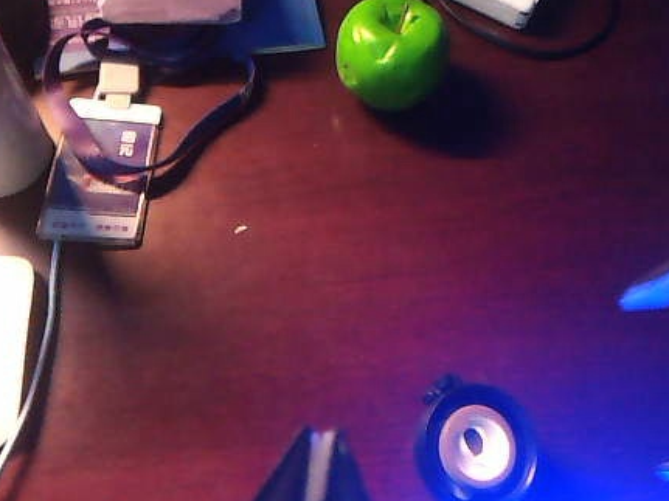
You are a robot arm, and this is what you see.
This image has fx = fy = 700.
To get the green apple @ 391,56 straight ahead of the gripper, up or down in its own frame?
down
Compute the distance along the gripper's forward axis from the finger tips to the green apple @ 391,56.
14.8in
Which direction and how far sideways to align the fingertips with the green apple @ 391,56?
0.3in right
